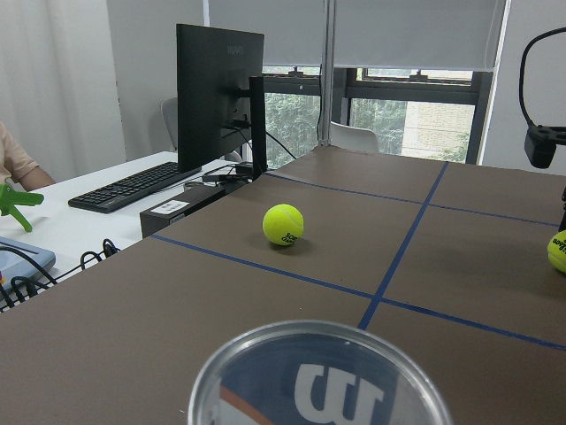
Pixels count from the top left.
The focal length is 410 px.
Question: How wide must the gripper open to fit around the tennis ball seen at (284, 221)?
Answer: approx. 6.5 centimeters

